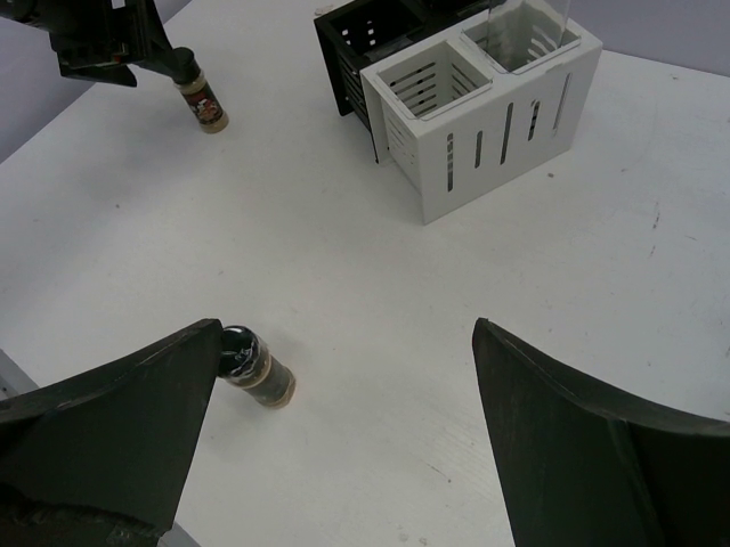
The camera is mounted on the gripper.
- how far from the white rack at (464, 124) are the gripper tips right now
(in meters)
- 0.294 meters
